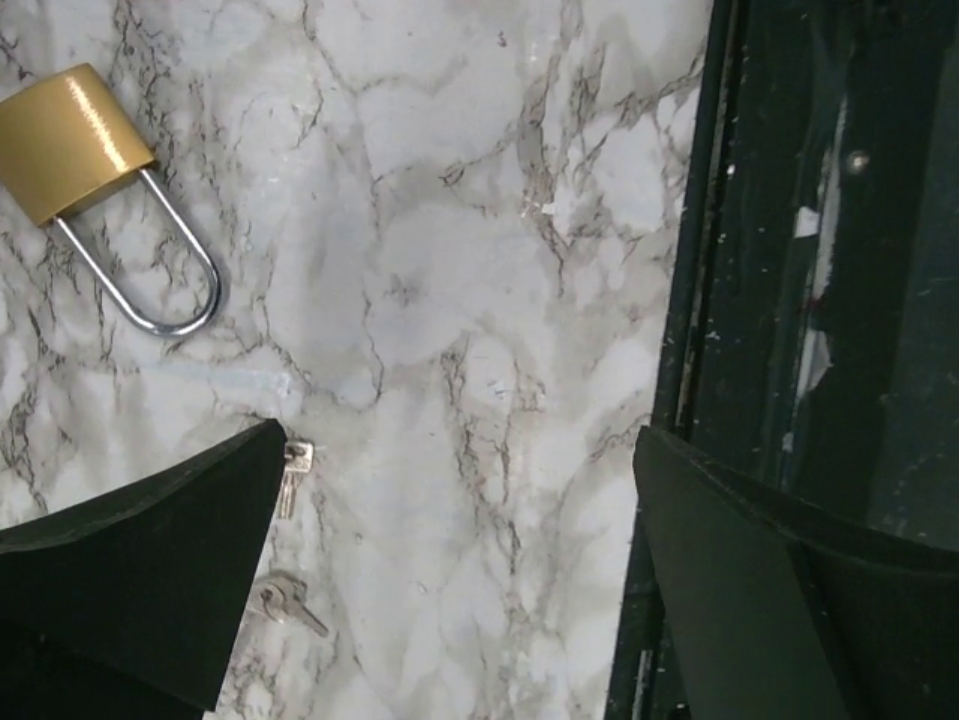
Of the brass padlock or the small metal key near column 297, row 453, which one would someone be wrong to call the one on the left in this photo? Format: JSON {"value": "the small metal key"}
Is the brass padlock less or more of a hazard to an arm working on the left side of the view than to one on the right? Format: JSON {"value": "more"}
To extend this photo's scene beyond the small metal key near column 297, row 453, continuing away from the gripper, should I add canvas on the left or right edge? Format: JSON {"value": "left"}
